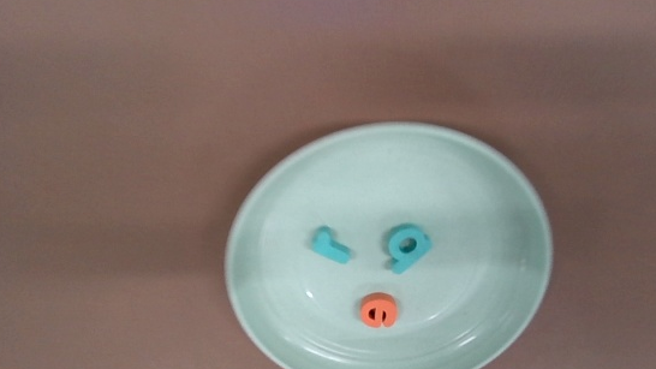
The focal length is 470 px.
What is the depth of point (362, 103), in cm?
25.7
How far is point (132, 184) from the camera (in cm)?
27.4
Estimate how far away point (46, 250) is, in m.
0.292
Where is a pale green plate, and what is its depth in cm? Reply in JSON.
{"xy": [365, 180], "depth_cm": 27.6}
